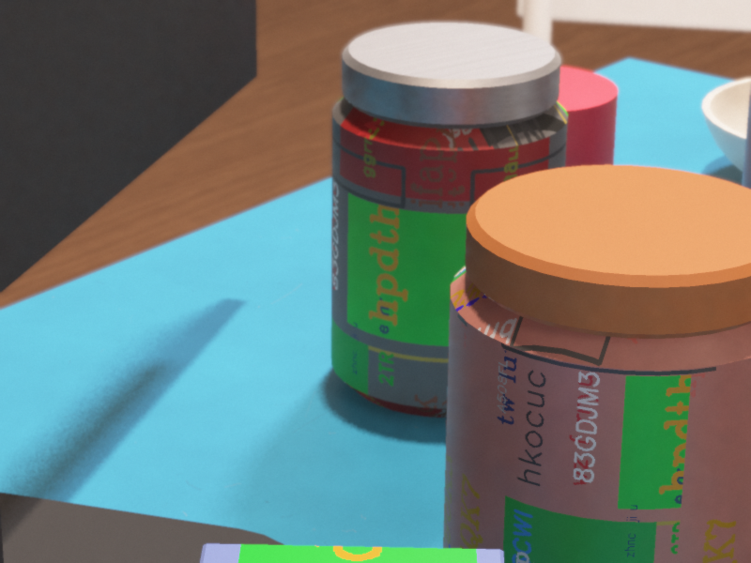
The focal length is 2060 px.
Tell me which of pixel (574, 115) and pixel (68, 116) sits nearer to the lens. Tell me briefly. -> Should be pixel (68, 116).
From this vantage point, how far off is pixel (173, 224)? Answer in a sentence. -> It's about 300.1 centimeters away.
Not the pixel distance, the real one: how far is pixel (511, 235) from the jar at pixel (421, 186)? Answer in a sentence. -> The distance is about 14.2 centimeters.
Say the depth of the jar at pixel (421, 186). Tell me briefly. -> Looks like 60.4 centimeters.
